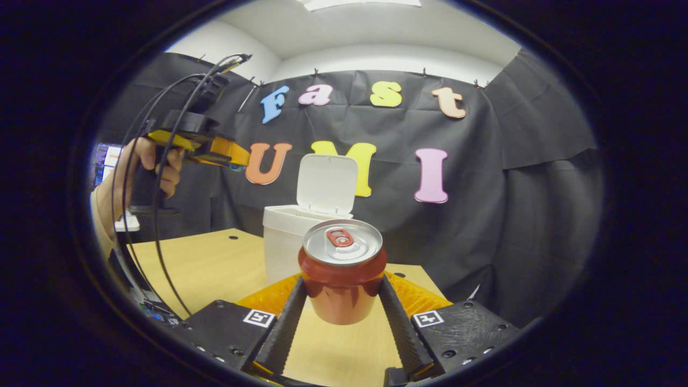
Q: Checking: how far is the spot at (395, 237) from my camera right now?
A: Looks like 78.5 cm.
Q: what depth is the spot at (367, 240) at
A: I'd estimate 11.1 cm.
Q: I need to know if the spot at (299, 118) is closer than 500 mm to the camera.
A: No.
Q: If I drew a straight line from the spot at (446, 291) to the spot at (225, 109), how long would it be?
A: About 195.2 cm, straight-line.
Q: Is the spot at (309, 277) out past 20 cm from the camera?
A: No.
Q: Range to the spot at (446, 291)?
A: Maybe 68.0 cm.
